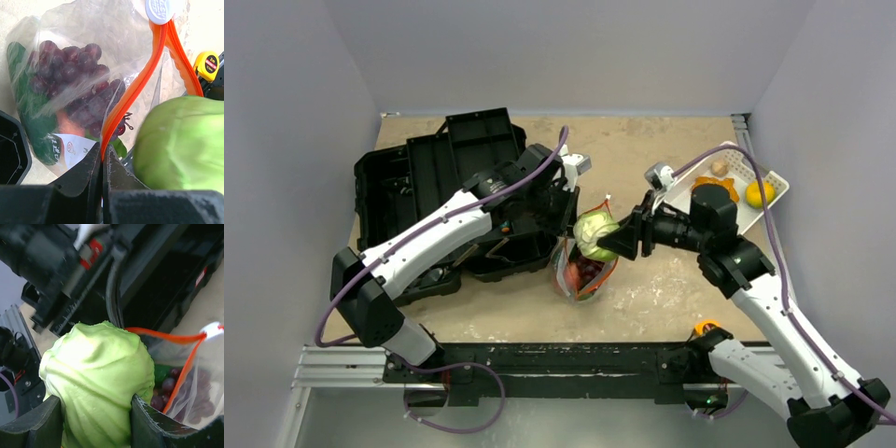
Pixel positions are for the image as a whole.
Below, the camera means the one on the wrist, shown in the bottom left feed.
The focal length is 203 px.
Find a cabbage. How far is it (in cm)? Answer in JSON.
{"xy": [97, 369], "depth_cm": 12.2}
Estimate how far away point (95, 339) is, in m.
0.13
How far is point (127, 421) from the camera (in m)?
0.12
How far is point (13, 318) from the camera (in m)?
0.74
